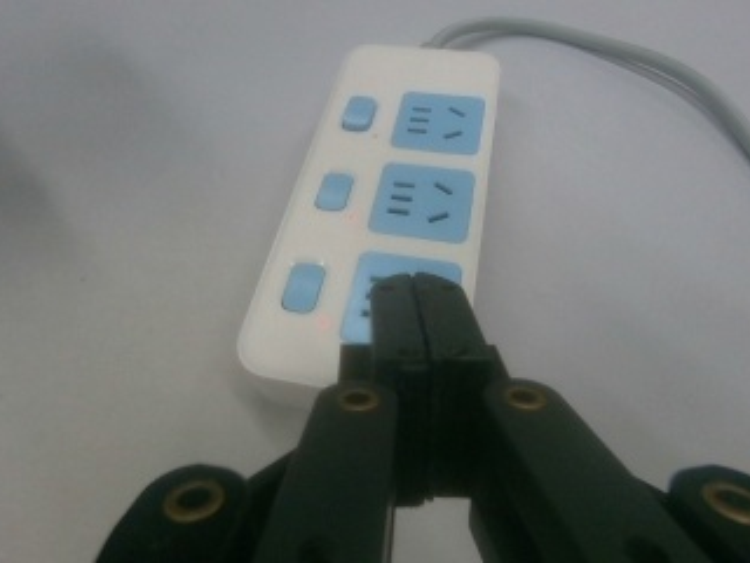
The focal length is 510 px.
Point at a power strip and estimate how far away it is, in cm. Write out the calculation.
Position in the image: (387, 205)
Endpoints: (295, 194), (476, 263)
Apparent span = √((476 − 295)² + (263 − 194)²) = 194 px
Actual span ≈ 7.1 cm
Distance = focal length × actual span / apparent span = 510 × 7.1 / 194 = 18.7 cm
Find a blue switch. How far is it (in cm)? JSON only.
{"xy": [308, 275], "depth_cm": 16.9}
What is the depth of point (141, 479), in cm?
16.6
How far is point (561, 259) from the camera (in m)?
0.200
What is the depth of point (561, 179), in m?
0.222
